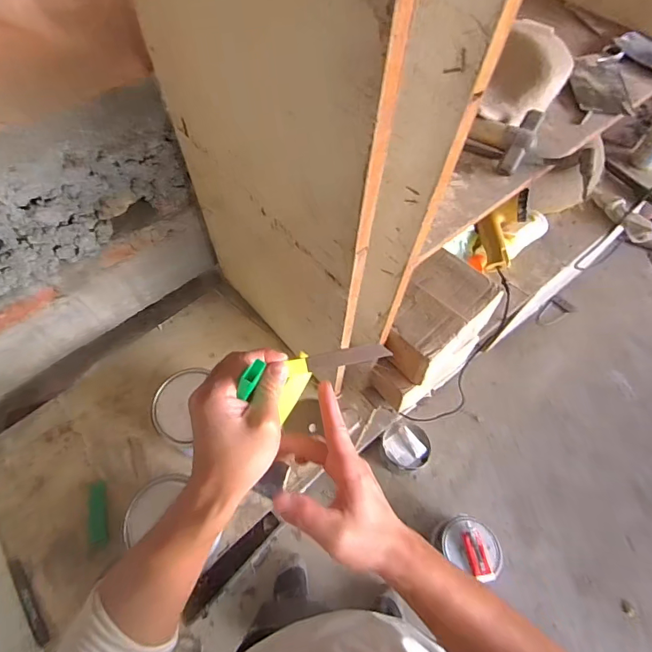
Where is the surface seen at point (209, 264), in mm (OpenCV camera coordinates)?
(-254, -136, 877)

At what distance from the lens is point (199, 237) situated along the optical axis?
2.647 ft

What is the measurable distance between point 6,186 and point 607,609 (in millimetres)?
1672

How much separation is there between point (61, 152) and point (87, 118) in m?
0.058

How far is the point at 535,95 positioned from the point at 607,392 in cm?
129.1

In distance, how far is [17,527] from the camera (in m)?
0.686

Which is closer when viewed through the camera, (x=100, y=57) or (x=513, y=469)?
(x=100, y=57)

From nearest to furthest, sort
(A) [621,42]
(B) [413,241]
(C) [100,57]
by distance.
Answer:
1. (B) [413,241]
2. (C) [100,57]
3. (A) [621,42]

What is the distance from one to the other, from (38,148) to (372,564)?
0.606 meters

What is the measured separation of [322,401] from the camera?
1.244 ft

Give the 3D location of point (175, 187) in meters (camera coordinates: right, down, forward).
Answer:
(-0.260, -0.240, 0.687)

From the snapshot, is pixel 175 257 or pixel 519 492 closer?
pixel 175 257

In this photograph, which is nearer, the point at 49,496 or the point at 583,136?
the point at 583,136

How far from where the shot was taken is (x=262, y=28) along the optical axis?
0.284m

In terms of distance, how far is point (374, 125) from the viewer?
254 millimetres

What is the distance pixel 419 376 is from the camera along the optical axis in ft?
2.205

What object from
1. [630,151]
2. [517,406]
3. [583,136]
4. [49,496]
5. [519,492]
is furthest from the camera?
[517,406]

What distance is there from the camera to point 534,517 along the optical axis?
1343 millimetres

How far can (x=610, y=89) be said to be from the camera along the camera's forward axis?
0.590m

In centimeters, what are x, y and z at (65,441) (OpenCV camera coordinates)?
(-47.8, 20.8, 75.1)

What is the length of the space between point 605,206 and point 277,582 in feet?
4.226

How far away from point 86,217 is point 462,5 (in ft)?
1.951

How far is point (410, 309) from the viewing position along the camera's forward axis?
2.158 feet
